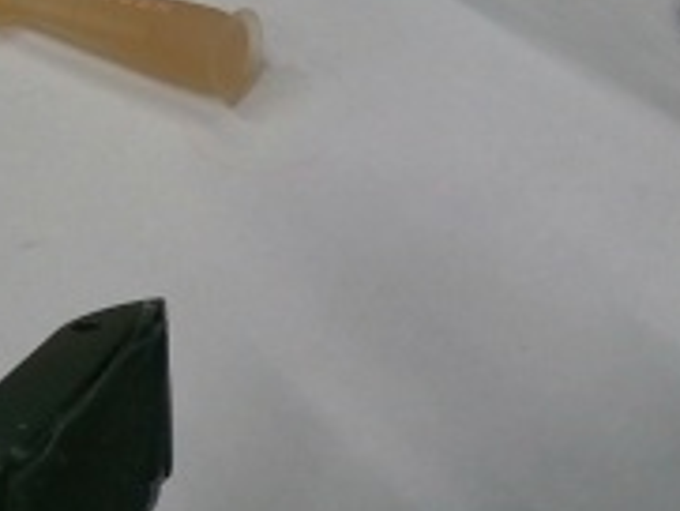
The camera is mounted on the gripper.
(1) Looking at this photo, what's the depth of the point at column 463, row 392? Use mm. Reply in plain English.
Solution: The point at column 463, row 392 has a depth from the camera of 142 mm.
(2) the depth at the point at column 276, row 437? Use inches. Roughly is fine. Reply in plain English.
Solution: Looking through the camera, the point at column 276, row 437 is about 5 in away.
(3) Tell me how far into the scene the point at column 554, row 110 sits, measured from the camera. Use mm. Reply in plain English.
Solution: The range from the camera to the point at column 554, row 110 is 186 mm.
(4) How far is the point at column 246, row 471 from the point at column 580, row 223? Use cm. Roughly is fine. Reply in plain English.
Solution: The 3D distance between the point at column 246, row 471 and the point at column 580, row 223 comes to 8 cm.
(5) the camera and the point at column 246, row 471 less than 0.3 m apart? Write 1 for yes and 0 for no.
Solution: 1
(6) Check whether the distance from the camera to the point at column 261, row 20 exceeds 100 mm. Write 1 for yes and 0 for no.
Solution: 1
